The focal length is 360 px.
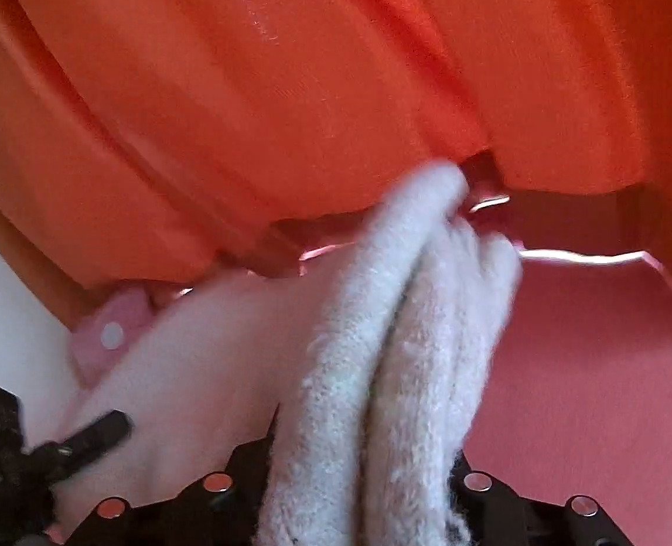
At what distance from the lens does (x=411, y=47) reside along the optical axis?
24.6 centimetres

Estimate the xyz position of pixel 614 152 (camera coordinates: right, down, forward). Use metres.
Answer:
(0.202, -0.098, 0.196)

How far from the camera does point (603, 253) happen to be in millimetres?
259

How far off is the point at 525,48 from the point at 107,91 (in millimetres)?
394

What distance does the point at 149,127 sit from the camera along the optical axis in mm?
331

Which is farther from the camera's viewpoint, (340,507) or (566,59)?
(566,59)

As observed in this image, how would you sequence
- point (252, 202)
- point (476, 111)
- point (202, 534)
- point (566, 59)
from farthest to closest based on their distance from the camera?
point (252, 202) > point (476, 111) > point (566, 59) > point (202, 534)

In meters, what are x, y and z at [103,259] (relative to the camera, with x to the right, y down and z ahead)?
(-0.339, -0.030, 0.451)

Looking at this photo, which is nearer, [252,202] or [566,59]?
[566,59]

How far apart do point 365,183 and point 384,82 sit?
4.24 inches

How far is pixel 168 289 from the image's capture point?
0.502 meters

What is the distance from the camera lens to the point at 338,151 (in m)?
0.331

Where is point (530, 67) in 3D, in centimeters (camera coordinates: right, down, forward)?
(13.3, -15.0, 19.7)

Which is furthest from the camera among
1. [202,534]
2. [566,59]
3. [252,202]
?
[252,202]

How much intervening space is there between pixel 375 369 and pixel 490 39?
0.249m

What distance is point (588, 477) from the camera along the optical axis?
14.6 centimetres

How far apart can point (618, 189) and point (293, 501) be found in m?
0.300

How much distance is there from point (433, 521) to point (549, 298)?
25.5 cm

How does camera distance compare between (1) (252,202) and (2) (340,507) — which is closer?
(2) (340,507)

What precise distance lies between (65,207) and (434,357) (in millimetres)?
513

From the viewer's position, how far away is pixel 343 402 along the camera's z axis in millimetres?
88

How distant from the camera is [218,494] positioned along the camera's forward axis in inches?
2.83

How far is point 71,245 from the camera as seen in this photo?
435 millimetres
